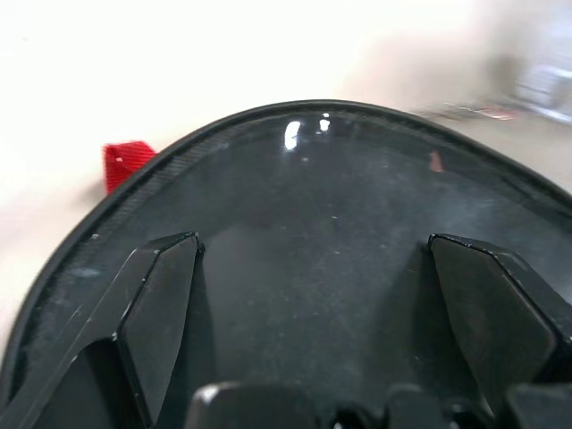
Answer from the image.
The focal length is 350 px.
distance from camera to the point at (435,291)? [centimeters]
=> 10.3
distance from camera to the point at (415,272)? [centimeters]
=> 10.7
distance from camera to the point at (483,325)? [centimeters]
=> 7.6
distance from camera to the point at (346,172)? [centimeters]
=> 12.2
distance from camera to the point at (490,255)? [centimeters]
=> 7.6
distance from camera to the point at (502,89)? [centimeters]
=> 18.1
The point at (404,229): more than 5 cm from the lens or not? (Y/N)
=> Y
